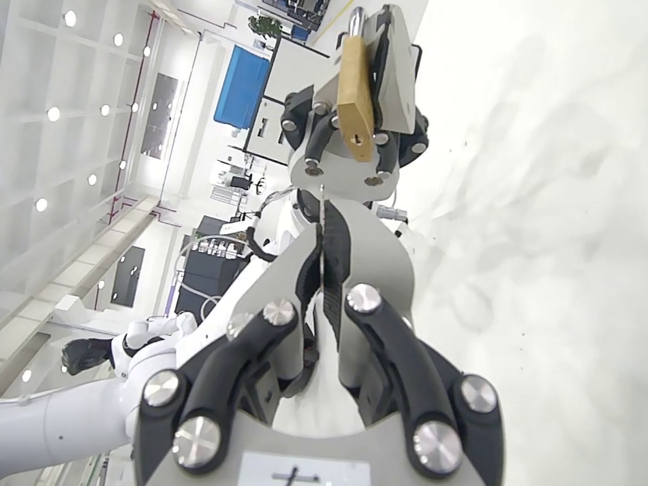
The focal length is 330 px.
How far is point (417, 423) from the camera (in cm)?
6.3
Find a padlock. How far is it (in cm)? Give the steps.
Location: (358, 89)
Edge pixels: (347, 34), (359, 161)
Apparent size = √((359 − 347)² + (161 − 34)²) = 128 px
Actual size ≈ 5.2 cm
Distance from the camera = focal length × actual size ÷ apparent size = 330 × 5.2 ÷ 128 = 13.4 cm
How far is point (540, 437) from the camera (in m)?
0.191
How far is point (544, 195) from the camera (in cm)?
23.0
